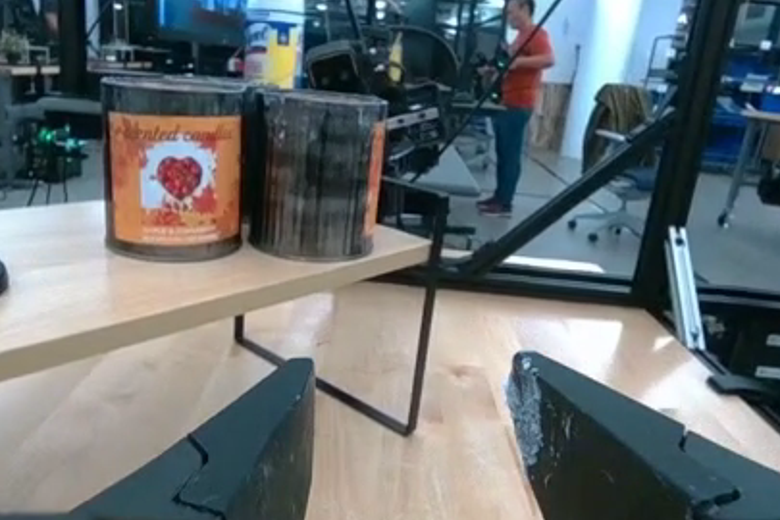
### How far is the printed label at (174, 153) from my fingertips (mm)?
237mm

